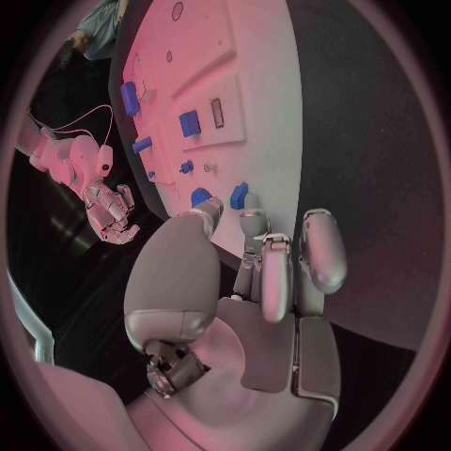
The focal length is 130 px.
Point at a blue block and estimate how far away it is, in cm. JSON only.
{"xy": [188, 121], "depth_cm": 11.8}
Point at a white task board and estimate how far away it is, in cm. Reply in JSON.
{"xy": [268, 107], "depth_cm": 8.6}
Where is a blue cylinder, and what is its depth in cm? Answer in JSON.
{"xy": [145, 143], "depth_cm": 19.5}
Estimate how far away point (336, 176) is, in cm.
8.1
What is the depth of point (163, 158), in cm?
21.3
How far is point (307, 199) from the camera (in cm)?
10.9
